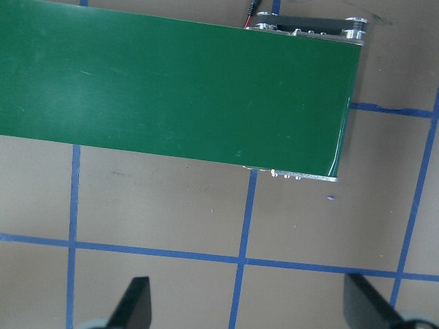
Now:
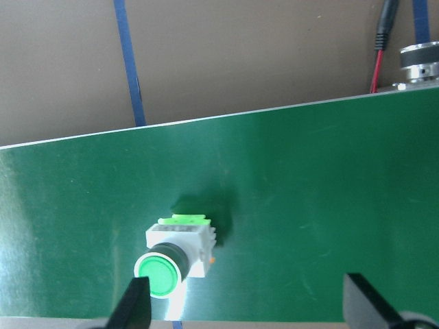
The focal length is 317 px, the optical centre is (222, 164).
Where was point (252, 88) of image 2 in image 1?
[169, 15]
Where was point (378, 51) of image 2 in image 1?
[249, 15]
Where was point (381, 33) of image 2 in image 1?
[252, 4]
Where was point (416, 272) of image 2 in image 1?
[234, 135]
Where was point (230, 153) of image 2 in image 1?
[144, 41]
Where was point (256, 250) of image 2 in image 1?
[146, 107]
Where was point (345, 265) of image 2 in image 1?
[197, 125]
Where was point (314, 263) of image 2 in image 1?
[180, 121]
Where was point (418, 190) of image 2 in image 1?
[244, 88]
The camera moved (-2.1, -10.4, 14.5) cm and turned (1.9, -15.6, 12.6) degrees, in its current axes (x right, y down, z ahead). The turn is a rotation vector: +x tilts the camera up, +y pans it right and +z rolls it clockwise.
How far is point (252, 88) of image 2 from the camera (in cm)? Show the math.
Same point in image 1: (169, 15)
Lens distortion: small
With the camera's turn undone = (169, 15) rotated by (-1.9, 15.6, -12.6) degrees = (226, 36)
Disparity in y = 36 - 88 = -52 px
Pixels from centre = 36 - 164 = -128 px
Depth = (focal length * move down - pixels from centre * move ahead) / disparity = (317 * (-10.4) - (-128) * 14.5) / (-52) = (-3296.8 - (-1856)) / (-52) = -1440.8 / (-52) = 27.7 cm
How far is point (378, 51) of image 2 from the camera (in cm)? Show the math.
Same point in image 1: (249, 15)
Lens distortion: small
With the camera's turn undone = (249, 15) rotated by (-1.9, 15.6, -12.6) degrees = (304, 9)
Disparity in x = 304 - 378 = -74 px
Pixels from centre = 304 - 222 = 82 px
Depth = (focal length * move right - pixels from centre * move ahead) / disparity = (317 * (-2.1) - 82 * 14.5) / (-74) = (-665.7 - 1189) / (-74) = -1854.7 / (-74) = 25.1 cm
